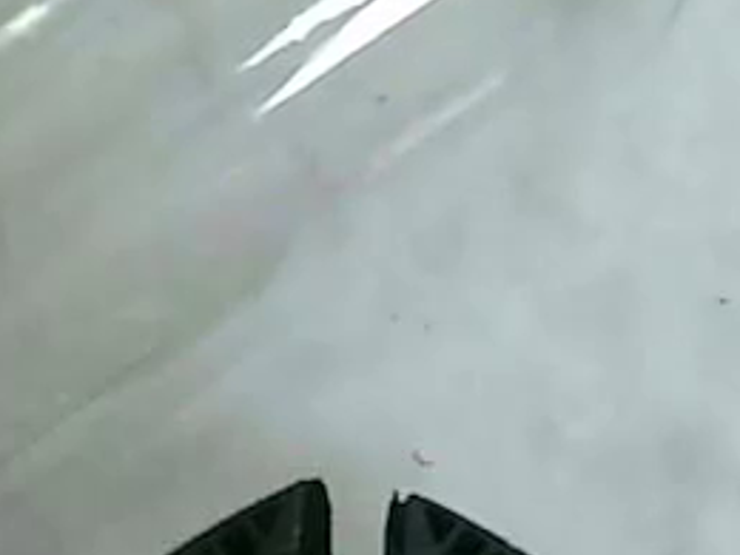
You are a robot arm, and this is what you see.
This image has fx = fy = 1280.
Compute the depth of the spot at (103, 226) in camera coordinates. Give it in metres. 0.189 metres
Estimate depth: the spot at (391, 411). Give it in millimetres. 188 millimetres
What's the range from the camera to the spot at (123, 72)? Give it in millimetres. 190 millimetres
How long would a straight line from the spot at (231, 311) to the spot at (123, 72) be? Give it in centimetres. 3.8 centimetres
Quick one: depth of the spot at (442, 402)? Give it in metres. 0.187 metres
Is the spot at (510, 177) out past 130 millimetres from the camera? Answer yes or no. yes
